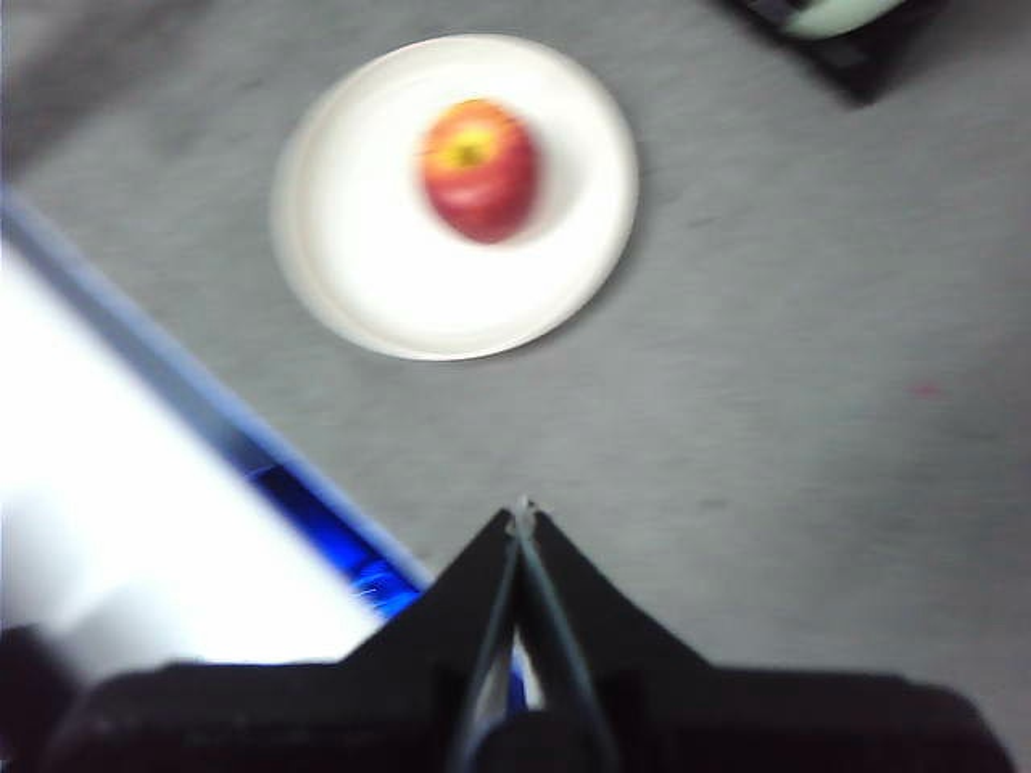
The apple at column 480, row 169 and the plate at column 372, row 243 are 9 cm apart.
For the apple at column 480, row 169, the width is 7 cm.
